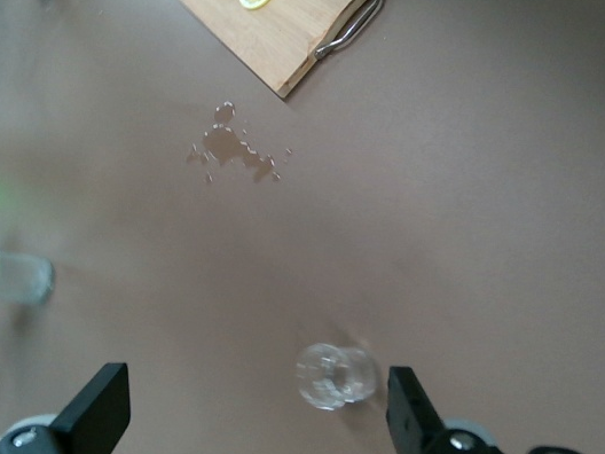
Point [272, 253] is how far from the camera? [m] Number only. 0.477
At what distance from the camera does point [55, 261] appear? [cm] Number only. 69.4
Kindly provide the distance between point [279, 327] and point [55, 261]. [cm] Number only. 44.3
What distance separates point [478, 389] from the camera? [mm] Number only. 347
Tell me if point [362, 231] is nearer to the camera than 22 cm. no
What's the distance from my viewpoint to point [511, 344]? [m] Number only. 0.342
